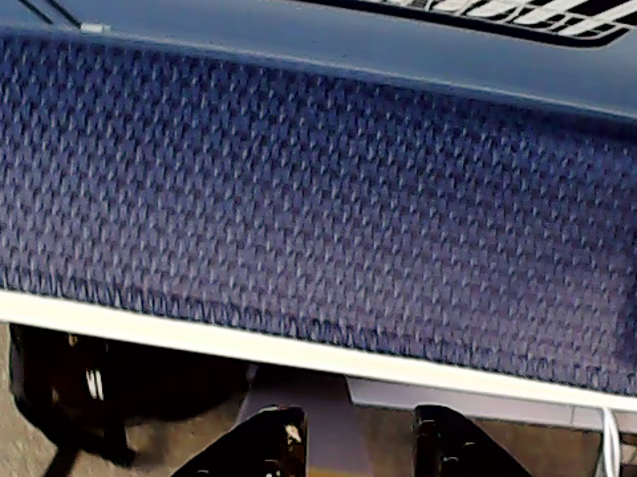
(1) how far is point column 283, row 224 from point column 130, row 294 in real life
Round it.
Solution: The actual distance between point column 130, row 294 and point column 283, row 224 is close to 0.06 m.
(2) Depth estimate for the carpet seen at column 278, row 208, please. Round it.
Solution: From the viewpoint of this photo, the carpet seen at column 278, row 208 is 0.32 m away.
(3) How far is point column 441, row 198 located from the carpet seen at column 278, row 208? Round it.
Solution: Going straight from point column 441, row 198 to the carpet seen at column 278, row 208 covers 0.06 m.
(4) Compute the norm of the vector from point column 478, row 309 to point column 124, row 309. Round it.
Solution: The direct distance between point column 478, row 309 and point column 124, row 309 works out to 0.13 m.
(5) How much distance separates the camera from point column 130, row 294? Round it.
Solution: In this image, the depth of point column 130, row 294 is roughly 0.33 m.
